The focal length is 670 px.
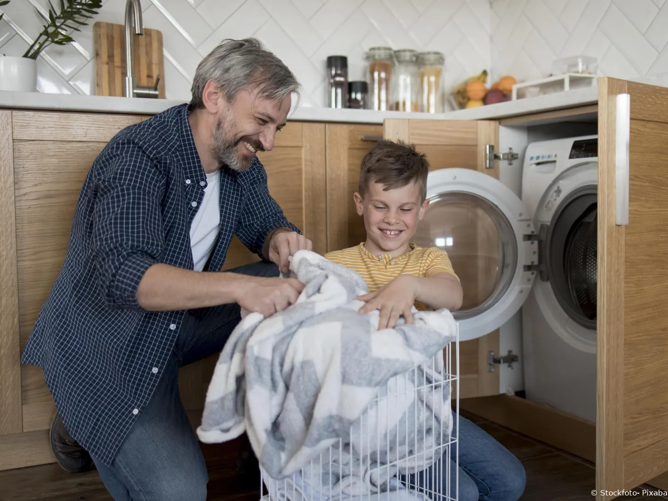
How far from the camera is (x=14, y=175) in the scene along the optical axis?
5.80 feet

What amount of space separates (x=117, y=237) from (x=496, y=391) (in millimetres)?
1465

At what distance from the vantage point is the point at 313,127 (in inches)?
81.3

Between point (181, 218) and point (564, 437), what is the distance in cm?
135

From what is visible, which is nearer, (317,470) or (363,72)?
(317,470)

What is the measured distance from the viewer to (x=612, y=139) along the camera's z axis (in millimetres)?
1449

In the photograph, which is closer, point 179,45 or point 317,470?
point 317,470

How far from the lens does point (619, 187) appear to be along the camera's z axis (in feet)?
4.79

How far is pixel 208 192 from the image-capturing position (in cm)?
153

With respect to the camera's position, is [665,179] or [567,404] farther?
[567,404]

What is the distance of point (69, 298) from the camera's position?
1.35m

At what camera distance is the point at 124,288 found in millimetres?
1097

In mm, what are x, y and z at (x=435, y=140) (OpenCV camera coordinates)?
(308, -334, 2026)

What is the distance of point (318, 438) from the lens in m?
0.91

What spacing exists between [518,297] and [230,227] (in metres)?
0.97

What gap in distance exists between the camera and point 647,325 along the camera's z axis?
62.4 inches

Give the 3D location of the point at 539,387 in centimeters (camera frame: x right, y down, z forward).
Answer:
(67, 45, 219)

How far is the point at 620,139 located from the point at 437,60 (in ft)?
4.45

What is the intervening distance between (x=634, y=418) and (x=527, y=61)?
163 cm

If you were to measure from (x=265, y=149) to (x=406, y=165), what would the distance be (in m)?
0.32

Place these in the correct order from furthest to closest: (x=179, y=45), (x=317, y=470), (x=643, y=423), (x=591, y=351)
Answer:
(x=179, y=45)
(x=591, y=351)
(x=643, y=423)
(x=317, y=470)

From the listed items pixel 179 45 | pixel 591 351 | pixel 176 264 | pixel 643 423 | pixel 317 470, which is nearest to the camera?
pixel 317 470

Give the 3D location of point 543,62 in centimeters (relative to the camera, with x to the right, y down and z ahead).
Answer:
(82, -74, 262)
